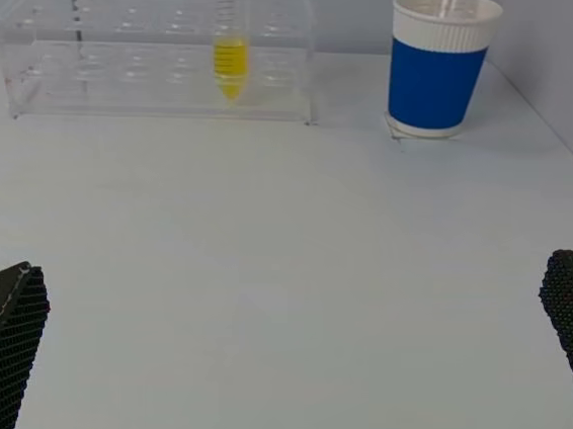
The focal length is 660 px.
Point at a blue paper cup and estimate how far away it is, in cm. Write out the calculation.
Position in the image: (438, 45)
Edges: (440, 137), (447, 16)
Span in pixels = √((447 − 440)² + (137 − 16)²) = 121 px
Physical span ≈ 8.9 cm
Depth = focal length × physical span ÷ span in pixels = 660 × 8.9 ÷ 121 = 48.5 cm
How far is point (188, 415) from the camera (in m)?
0.279
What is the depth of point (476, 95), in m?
0.576
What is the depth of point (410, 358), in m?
0.310
